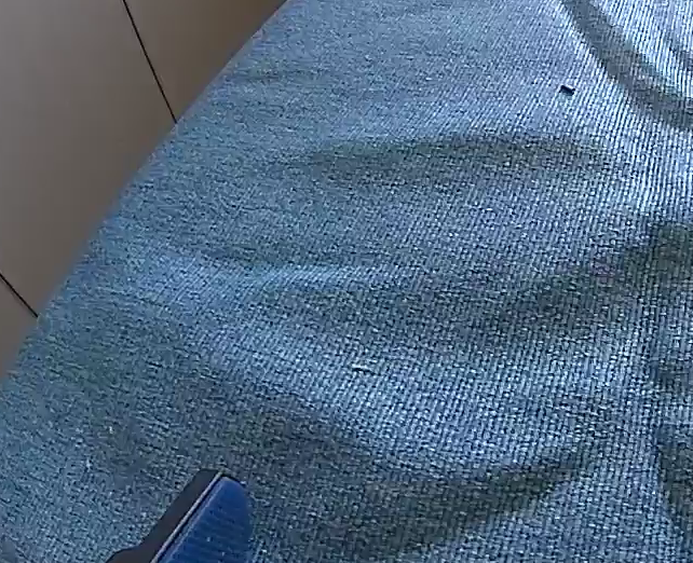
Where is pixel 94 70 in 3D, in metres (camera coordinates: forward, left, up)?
(0.864, 0.372, 0.288)

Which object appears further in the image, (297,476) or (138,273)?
(138,273)

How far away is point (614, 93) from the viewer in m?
0.166

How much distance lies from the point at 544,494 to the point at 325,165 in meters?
0.100

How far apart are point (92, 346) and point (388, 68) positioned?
114 mm

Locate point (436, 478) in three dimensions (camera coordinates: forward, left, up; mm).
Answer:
(115, -15, -35)

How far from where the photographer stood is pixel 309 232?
0.157 m

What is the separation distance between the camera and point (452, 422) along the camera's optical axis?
121 mm

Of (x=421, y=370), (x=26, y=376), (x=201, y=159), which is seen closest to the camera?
(x=421, y=370)

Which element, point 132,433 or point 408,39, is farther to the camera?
point 408,39

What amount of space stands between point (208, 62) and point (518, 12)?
0.985m

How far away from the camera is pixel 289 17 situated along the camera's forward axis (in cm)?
22.4

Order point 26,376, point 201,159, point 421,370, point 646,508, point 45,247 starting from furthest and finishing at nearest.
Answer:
point 45,247 > point 201,159 > point 26,376 > point 421,370 > point 646,508

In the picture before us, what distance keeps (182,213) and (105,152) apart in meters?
0.837

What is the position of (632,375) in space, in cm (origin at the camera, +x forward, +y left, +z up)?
(11.7, -5.4, -1.8)

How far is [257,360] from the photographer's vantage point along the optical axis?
13.9 cm

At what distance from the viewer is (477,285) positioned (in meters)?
0.138

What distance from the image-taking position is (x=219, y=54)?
111.4 cm

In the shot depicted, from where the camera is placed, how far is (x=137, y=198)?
18.0 centimetres

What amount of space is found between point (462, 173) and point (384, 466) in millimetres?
75

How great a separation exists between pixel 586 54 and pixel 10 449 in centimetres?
18.8

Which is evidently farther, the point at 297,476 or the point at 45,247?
the point at 45,247

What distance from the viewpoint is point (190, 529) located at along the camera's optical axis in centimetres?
9.9
